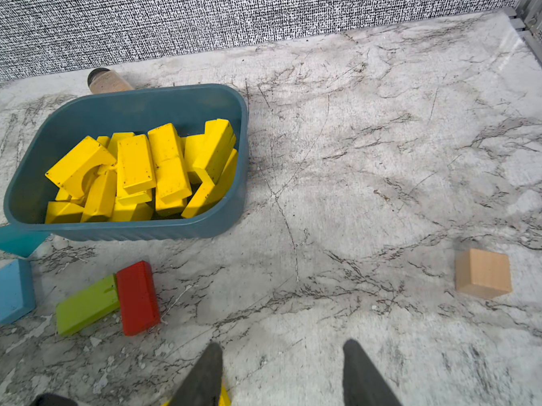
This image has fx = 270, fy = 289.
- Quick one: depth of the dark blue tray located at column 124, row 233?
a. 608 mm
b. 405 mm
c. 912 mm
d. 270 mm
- d. 270 mm
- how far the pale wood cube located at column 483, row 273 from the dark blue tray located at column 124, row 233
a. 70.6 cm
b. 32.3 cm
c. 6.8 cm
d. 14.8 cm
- b. 32.3 cm
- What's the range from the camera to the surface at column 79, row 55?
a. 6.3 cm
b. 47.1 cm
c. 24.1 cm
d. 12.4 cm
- b. 47.1 cm
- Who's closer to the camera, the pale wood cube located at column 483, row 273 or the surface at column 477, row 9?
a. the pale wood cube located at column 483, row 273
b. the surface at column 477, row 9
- a. the pale wood cube located at column 483, row 273
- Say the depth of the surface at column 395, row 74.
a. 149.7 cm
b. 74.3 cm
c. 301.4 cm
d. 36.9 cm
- d. 36.9 cm
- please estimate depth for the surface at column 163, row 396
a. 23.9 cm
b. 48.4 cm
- a. 23.9 cm
